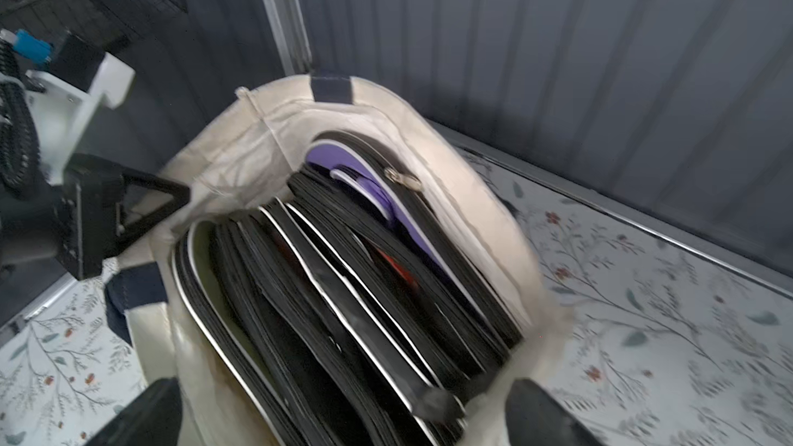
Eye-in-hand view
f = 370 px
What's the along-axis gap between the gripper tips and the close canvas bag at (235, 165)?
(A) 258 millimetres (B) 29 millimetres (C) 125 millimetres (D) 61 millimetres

(A) 258 millimetres

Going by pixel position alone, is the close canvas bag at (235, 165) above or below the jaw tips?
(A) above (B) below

(A) above

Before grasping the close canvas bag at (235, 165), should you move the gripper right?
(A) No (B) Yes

(A) No

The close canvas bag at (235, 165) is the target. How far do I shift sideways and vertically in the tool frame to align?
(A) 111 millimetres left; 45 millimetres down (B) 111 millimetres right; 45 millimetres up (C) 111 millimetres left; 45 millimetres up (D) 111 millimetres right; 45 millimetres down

(A) 111 millimetres left; 45 millimetres down

